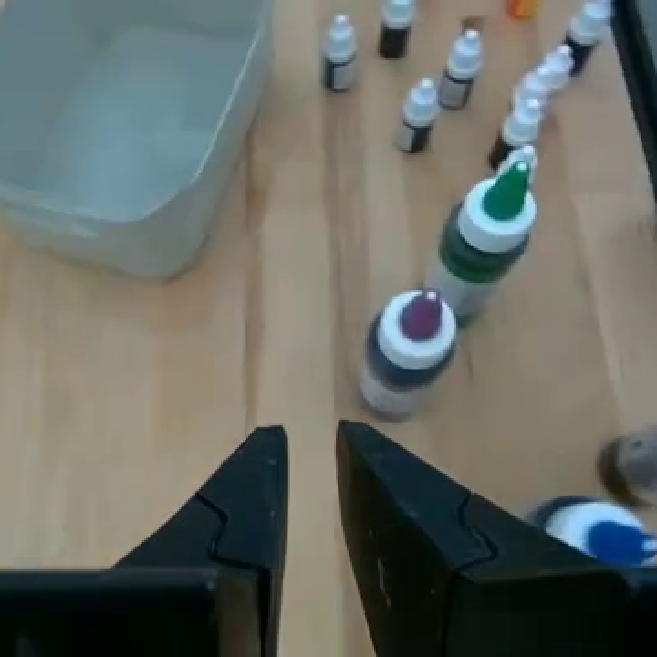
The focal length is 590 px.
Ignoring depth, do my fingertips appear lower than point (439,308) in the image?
Yes.
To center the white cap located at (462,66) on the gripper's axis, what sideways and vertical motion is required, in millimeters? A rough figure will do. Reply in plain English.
To center the white cap located at (462,66) on the tool axis, the gripper moves 111 mm right and 86 mm up.
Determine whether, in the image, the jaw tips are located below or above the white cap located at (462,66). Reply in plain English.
The jaw tips appear below the white cap located at (462,66) in the image.
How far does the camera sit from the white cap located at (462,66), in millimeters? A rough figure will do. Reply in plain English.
The white cap located at (462,66) sits about 339 mm away.
